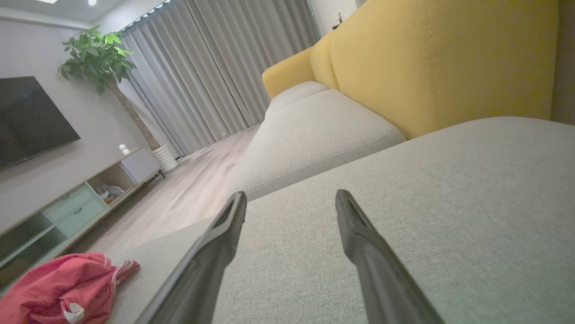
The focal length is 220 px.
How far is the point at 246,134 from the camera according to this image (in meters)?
3.254

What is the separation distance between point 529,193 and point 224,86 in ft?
12.463

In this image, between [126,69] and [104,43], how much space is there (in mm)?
346

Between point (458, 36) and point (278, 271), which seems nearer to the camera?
point (278, 271)

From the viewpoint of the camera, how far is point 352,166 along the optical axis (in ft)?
1.391

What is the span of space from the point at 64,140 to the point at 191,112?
1797 mm

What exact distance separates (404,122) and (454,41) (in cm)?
23.4

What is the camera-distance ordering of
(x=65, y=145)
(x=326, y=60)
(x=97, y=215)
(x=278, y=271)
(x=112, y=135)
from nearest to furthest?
1. (x=278, y=271)
2. (x=326, y=60)
3. (x=97, y=215)
4. (x=65, y=145)
5. (x=112, y=135)

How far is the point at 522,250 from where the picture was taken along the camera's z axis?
17.4 centimetres

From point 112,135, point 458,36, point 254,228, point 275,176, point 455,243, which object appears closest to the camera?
point 455,243

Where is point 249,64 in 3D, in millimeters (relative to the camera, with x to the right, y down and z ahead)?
(-585, -1753, 3344)

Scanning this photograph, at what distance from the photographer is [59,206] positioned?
170.5 cm

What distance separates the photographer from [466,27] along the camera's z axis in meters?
0.420

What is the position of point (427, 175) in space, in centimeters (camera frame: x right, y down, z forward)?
(19.1, -0.6, 30.0)

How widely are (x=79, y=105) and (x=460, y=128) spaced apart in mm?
3559

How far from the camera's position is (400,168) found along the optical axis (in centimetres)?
34.1

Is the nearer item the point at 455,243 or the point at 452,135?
the point at 455,243

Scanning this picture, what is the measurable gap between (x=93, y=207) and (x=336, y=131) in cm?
235.9

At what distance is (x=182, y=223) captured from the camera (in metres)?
1.485

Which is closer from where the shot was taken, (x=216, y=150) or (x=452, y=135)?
(x=452, y=135)

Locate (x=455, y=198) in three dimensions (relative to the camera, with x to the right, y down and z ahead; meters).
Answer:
(0.190, 0.021, 0.246)

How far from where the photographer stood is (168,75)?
11.146ft

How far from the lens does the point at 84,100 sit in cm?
258.3
